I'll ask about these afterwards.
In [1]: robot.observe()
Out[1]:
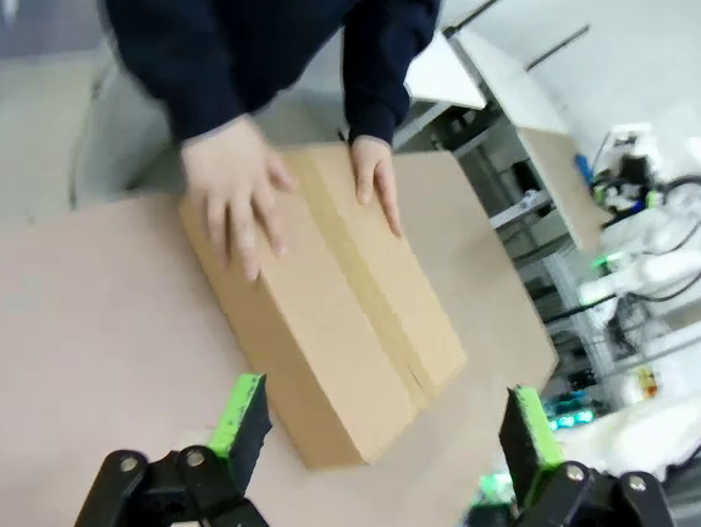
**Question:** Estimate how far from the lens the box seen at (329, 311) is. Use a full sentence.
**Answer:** Relative to the camera, the box seen at (329, 311) sits at a depth of 474 millimeters.

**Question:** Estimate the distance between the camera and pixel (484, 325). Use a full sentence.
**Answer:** The estimated depth of pixel (484, 325) from the camera is 850 millimeters.

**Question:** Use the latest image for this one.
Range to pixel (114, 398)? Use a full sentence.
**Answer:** As far as I can tell, pixel (114, 398) is 389 millimeters from the camera.

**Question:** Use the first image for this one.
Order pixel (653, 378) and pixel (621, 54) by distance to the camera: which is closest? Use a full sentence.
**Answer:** Of pixel (653, 378) and pixel (621, 54), the one in front from the camera's view is pixel (653, 378).

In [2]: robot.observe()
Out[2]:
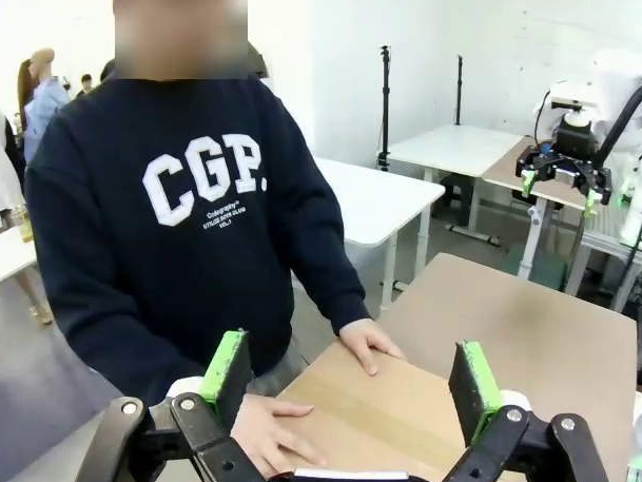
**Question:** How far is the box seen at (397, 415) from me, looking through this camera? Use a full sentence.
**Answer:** The box seen at (397, 415) appears at a camera distance of 482 millimeters.

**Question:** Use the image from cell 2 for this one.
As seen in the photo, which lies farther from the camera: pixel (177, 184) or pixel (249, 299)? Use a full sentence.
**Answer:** From the camera's viewpoint, the farther of pixel (177, 184) and pixel (249, 299) is pixel (249, 299).

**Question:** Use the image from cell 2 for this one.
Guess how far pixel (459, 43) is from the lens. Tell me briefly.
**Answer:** The camera's distance to pixel (459, 43) comes out to 2730 millimeters.

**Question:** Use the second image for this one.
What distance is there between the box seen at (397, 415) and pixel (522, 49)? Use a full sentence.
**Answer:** From the box seen at (397, 415) to pixel (522, 49) it is 3002 millimeters.

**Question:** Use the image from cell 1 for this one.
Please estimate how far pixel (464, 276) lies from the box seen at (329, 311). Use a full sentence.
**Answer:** The direct distance between pixel (464, 276) and the box seen at (329, 311) works out to 478 millimeters.

